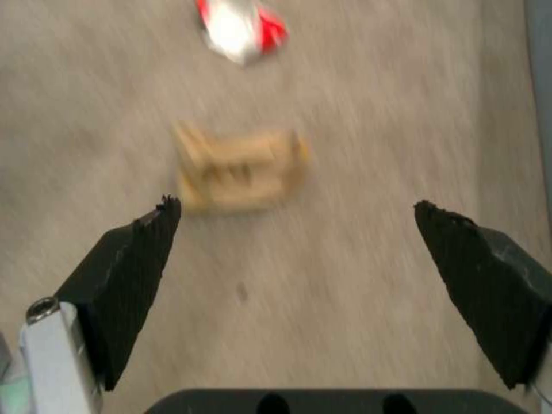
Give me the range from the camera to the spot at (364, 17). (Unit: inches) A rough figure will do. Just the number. 24
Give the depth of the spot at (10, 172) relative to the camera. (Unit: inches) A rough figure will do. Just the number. 13
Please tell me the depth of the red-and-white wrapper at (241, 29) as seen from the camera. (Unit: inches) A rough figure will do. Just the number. 19
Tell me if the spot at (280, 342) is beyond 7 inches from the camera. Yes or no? Yes.
